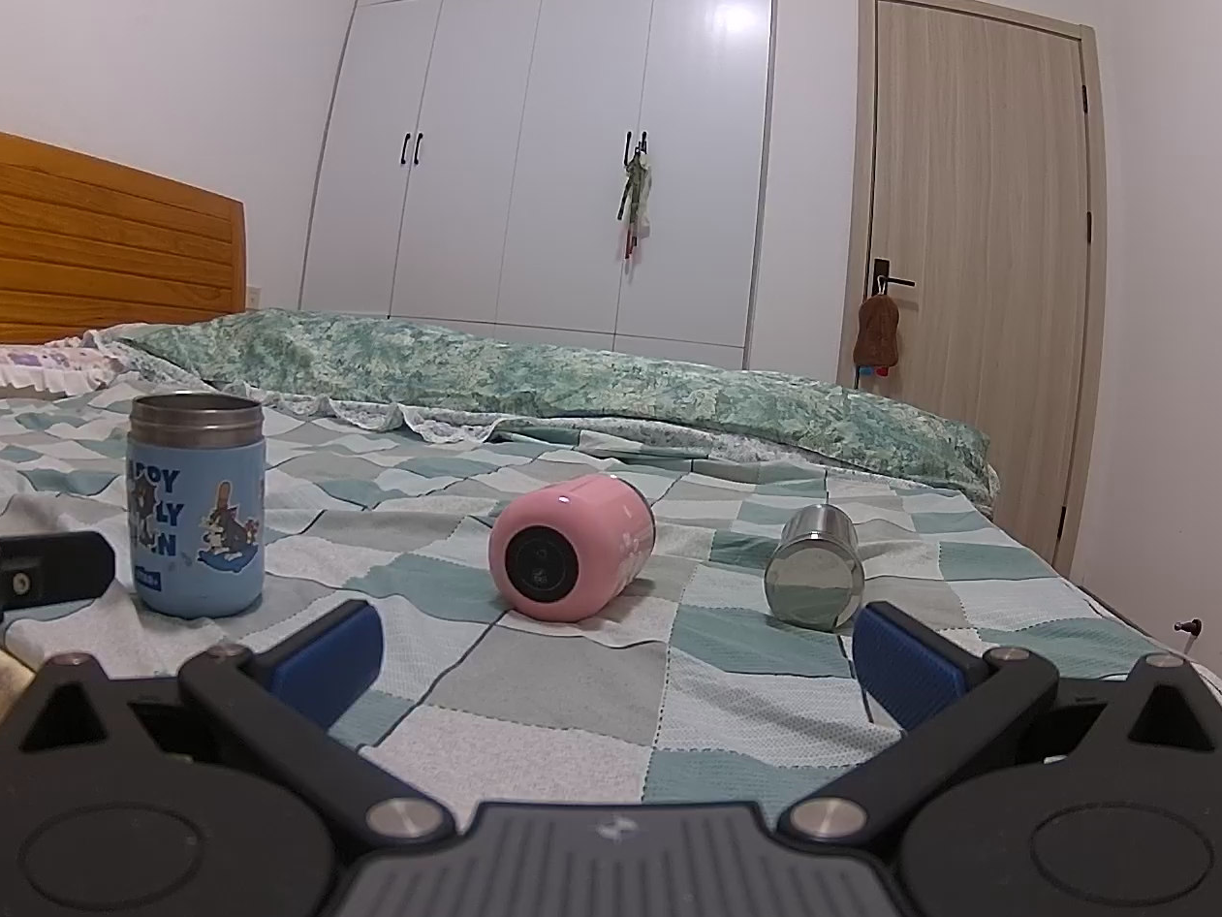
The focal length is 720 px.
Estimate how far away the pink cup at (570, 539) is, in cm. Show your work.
Real size ≈ 8.1 cm
Endpoints: (553, 484), (594, 613)
Size in pixels = sqrt((594 - 553)^2 + (613 - 484)^2) = 135 px
Depth = focal length * real size / size in pixels = 720 * 8.1 / 135 = 43.2 cm
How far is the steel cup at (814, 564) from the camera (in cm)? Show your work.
Real size ≈ 6.2 cm
Endpoints: (771, 554), (865, 578)
Size in pixels = sqrt((865 - 771)^2 + (578 - 554)^2) = 97 px
Depth = focal length * real size / size in pixels = 720 * 6.2 / 97 = 46.0 cm
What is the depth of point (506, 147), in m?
2.474
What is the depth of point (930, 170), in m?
2.185
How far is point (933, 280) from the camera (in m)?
2.211
